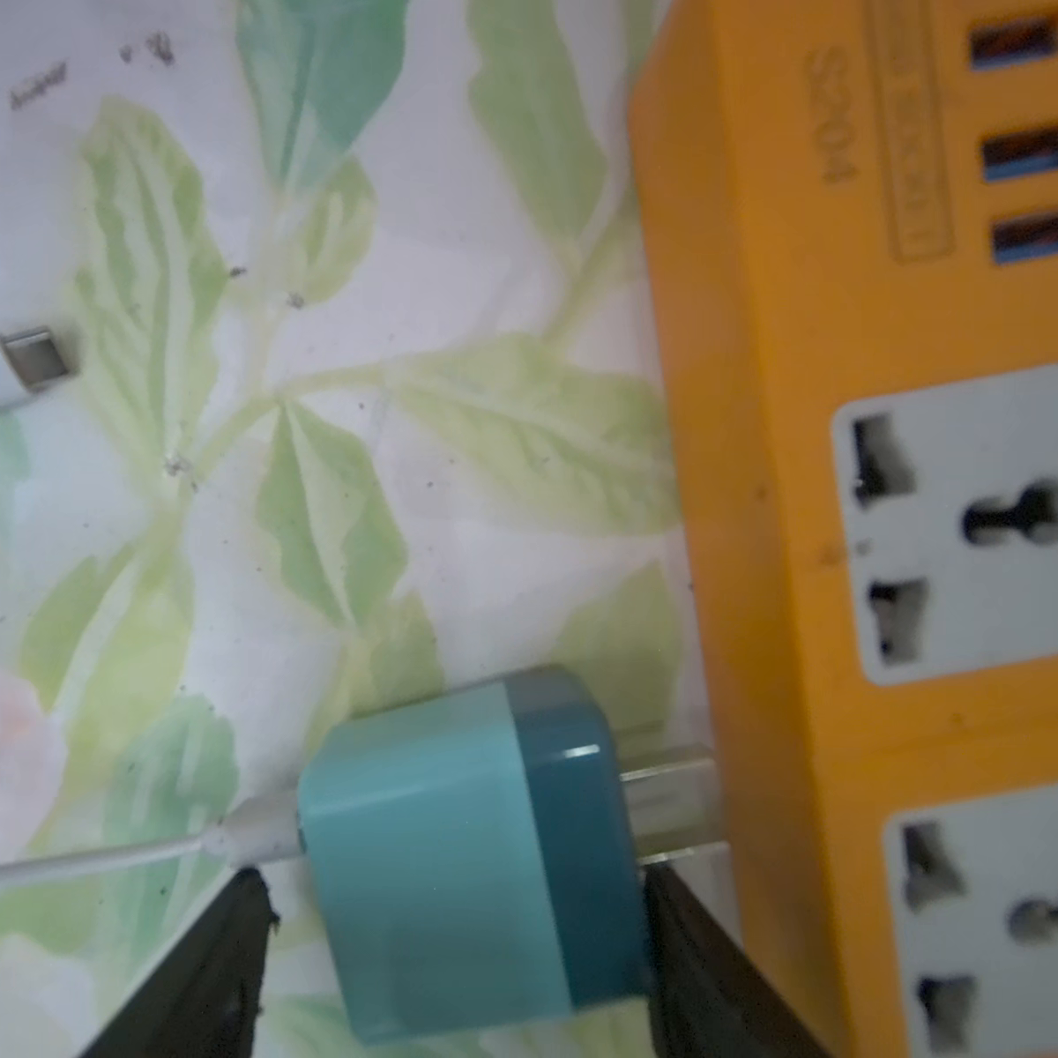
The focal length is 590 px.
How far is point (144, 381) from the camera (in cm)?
10.0
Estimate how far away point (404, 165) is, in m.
0.098
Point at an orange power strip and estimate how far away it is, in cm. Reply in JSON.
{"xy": [886, 170], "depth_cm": 6.8}
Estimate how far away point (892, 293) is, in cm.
6.9
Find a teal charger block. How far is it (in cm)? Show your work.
Position in the image: (463, 802)
Opposite edges: (317, 900), (628, 824)
Size in pixels = √((628 − 317)² + (900 − 824)²) = 320 px
True size ≈ 4.3 cm
Distance from the camera = focal length × true size / size in pixels = 590 × 4.3 / 320 = 7.9 cm
